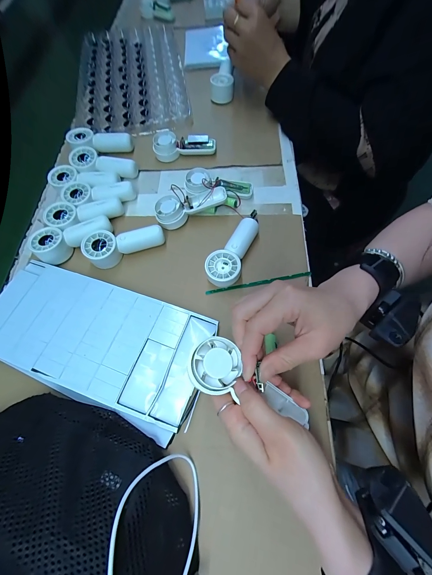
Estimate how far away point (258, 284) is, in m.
0.33
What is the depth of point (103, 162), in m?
0.41
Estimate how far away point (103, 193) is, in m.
0.39
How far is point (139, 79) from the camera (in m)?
0.54
